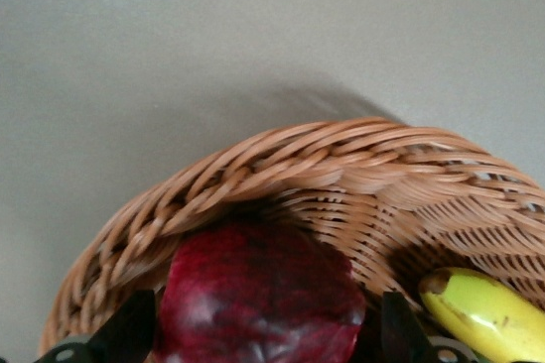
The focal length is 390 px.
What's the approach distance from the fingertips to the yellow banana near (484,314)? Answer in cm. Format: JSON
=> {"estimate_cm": 1.3}
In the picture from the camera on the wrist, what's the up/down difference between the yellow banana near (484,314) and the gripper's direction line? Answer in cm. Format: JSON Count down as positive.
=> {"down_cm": 0.7}
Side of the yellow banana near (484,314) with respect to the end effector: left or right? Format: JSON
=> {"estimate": "right"}
